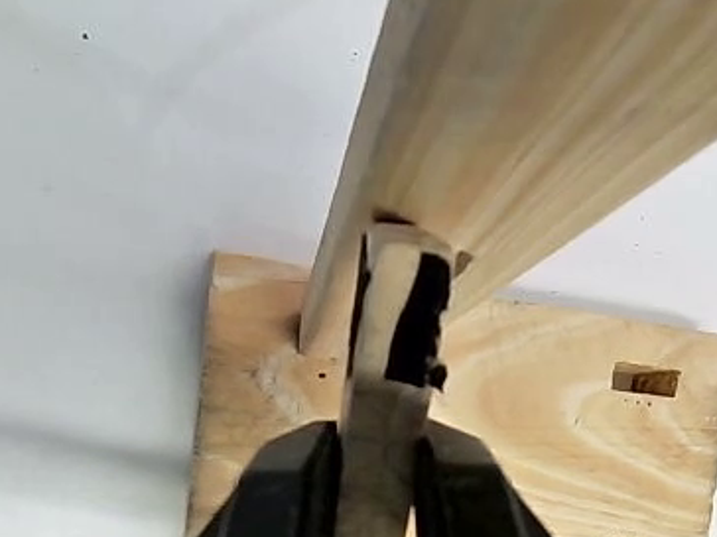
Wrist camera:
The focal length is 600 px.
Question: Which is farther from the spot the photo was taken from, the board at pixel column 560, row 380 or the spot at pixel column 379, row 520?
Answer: Checking the board at pixel column 560, row 380 against the spot at pixel column 379, row 520, the farther from the camera turns out to be the board.

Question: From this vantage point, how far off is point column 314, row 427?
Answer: Looking through the camera, point column 314, row 427 is about 9.5 centimeters away.

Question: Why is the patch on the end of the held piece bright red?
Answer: The patch on the held piece is actually black, not red.

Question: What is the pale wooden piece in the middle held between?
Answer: Between the dark gripper fingers

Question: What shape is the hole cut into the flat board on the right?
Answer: The hole is roughly rectangular.

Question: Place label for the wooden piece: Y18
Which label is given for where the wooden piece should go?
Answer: The wooden piece should go to the place labelled Y18.

